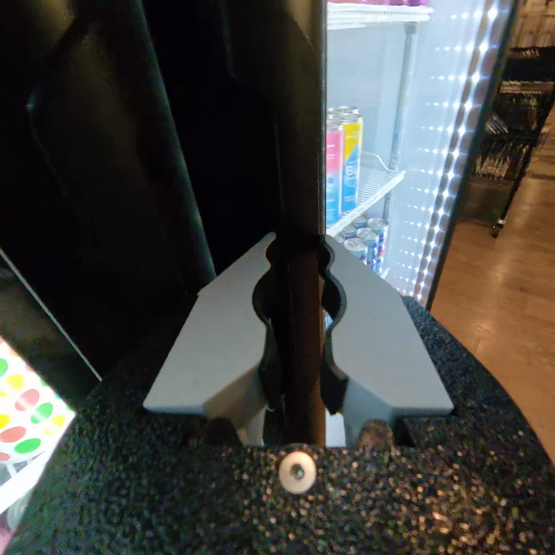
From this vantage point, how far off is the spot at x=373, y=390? 7cm.
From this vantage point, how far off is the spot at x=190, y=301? 10cm.
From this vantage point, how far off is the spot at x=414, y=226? 74cm.
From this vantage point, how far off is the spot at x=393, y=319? 8cm.
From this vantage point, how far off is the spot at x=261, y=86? 9cm.
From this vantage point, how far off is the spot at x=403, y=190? 70cm.
